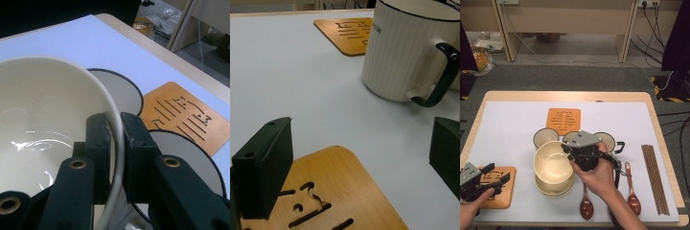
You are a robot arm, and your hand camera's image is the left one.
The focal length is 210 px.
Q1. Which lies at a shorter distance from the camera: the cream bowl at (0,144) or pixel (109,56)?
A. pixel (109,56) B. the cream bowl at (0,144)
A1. B

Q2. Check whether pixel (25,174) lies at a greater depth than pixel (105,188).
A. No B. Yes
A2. B

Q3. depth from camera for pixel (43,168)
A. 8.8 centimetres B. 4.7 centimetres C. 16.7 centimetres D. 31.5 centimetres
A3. C

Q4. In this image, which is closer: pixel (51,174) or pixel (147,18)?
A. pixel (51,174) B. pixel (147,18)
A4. A

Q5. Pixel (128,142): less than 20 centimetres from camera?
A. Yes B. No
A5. A

